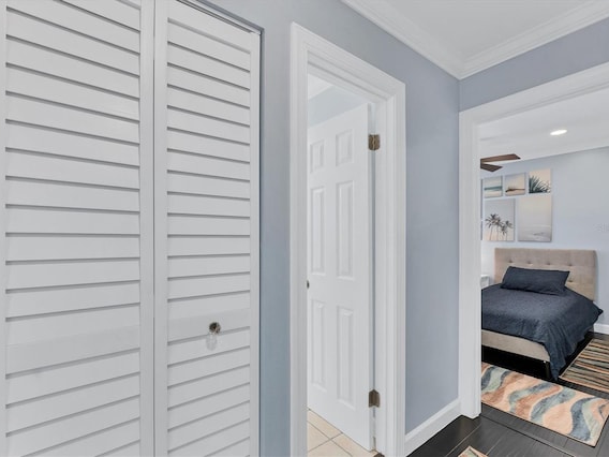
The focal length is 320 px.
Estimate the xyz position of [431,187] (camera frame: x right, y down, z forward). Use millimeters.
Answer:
(821, -268, 2105)

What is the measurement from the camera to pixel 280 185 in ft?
4.23

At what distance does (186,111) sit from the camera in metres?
1.06

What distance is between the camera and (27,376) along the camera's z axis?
0.79m

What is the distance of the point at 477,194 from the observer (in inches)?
92.4

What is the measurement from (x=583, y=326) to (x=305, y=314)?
13.2 ft

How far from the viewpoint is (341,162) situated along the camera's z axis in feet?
6.82

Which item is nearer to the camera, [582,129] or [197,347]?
[197,347]

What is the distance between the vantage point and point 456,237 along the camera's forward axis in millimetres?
2314

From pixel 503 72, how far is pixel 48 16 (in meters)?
2.43

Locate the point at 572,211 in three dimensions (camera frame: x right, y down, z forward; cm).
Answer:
(362, -23, 448)

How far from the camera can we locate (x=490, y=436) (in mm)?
2114

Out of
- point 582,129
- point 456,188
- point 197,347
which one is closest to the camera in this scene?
point 197,347

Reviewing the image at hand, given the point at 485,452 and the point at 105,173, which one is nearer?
the point at 105,173

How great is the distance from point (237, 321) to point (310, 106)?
178cm

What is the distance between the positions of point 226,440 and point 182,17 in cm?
146

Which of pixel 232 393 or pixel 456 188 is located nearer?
pixel 232 393

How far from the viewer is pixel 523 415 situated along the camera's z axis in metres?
2.35

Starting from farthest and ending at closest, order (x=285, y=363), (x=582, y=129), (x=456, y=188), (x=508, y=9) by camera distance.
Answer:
(x=582, y=129) → (x=456, y=188) → (x=508, y=9) → (x=285, y=363)

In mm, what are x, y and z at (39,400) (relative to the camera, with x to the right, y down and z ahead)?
(-693, 449, 808)

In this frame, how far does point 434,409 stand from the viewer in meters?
2.13

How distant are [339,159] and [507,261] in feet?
13.9

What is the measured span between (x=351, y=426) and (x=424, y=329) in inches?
30.0
